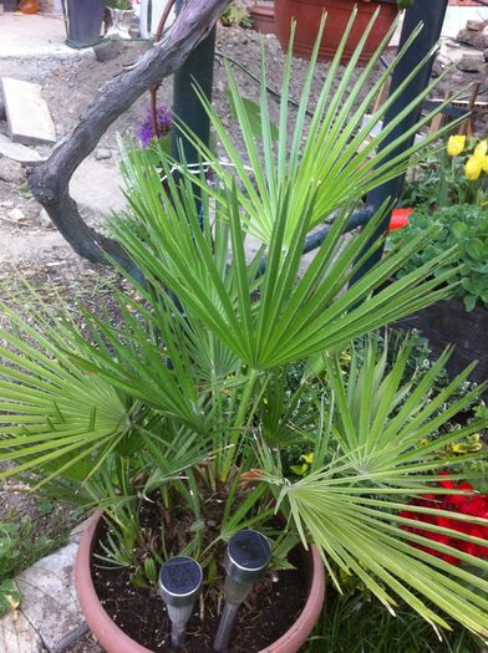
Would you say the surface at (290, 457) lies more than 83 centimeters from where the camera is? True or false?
True.
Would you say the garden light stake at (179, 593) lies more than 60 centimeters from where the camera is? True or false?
True.
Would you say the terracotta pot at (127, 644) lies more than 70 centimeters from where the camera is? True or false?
True.
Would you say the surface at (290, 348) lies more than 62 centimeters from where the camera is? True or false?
True.
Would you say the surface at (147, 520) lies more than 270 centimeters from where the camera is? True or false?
False.
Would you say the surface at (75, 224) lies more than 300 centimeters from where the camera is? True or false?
False.
